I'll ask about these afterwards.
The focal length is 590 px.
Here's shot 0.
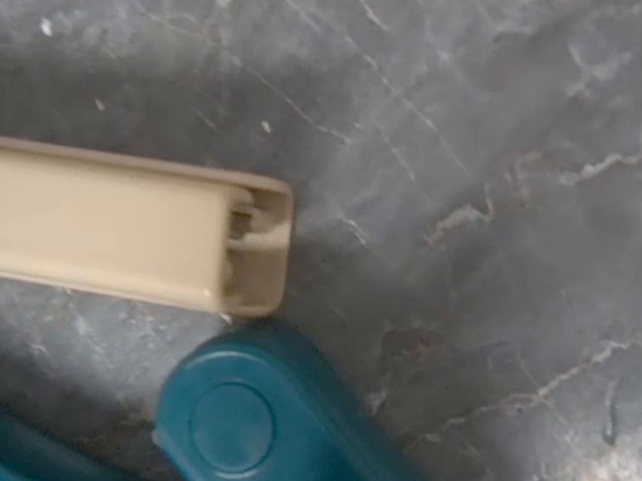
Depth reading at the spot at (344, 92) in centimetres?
13.6 centimetres

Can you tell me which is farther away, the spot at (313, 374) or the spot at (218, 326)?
The spot at (218, 326)

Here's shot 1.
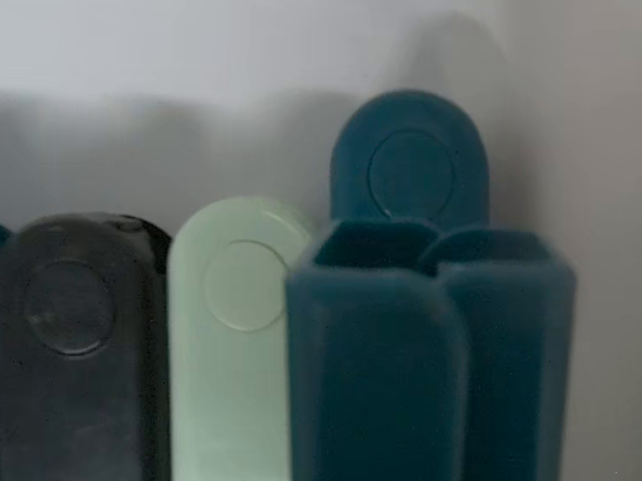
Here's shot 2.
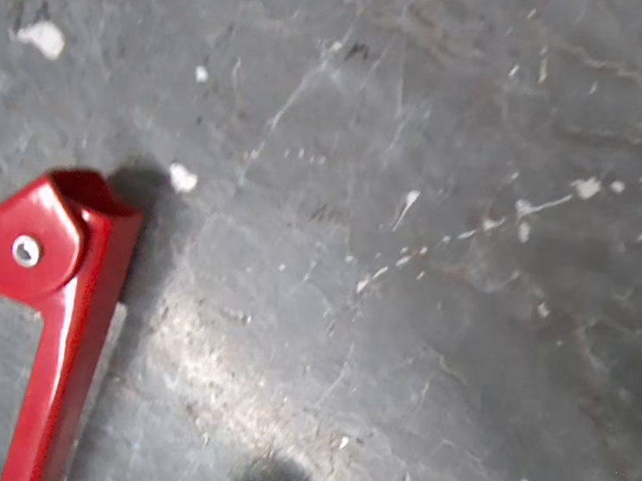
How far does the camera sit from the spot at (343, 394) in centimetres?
16.9 centimetres

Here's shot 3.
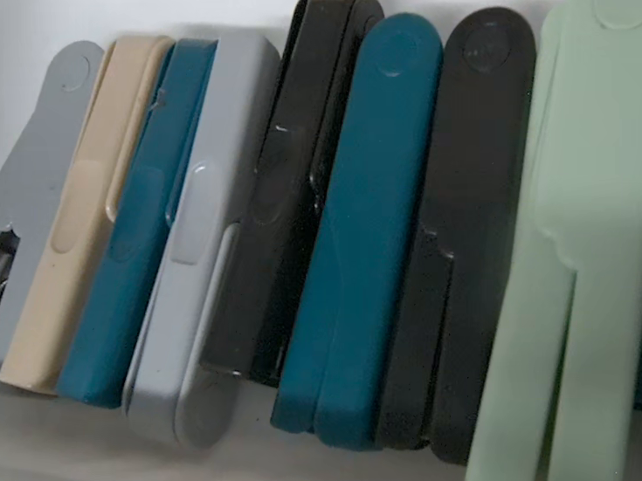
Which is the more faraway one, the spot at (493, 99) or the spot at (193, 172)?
The spot at (193, 172)

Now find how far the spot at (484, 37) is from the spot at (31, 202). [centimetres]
18.6 centimetres

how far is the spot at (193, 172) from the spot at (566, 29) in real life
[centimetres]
13.1 centimetres

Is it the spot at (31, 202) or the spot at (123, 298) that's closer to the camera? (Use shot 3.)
The spot at (123, 298)

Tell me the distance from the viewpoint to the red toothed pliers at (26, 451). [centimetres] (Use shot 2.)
17.1 centimetres

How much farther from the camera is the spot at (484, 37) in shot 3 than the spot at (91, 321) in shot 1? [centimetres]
8.3 centimetres

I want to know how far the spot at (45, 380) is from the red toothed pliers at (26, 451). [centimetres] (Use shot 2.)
2.1 centimetres

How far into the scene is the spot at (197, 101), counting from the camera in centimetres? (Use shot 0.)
14.3 centimetres

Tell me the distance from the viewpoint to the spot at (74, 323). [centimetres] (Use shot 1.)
11.3 centimetres

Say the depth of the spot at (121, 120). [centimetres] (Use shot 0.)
14.8 centimetres

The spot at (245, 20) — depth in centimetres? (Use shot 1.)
13.1 centimetres

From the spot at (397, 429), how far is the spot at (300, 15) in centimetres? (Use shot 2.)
11.0 centimetres

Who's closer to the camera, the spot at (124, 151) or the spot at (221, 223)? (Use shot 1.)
The spot at (221, 223)

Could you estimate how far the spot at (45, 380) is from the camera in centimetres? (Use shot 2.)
16.7 centimetres

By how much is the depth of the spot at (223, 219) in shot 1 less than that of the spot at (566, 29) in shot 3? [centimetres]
4.5 centimetres

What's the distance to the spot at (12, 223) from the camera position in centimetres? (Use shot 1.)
14.0 centimetres

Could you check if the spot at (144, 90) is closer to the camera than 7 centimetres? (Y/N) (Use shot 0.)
N

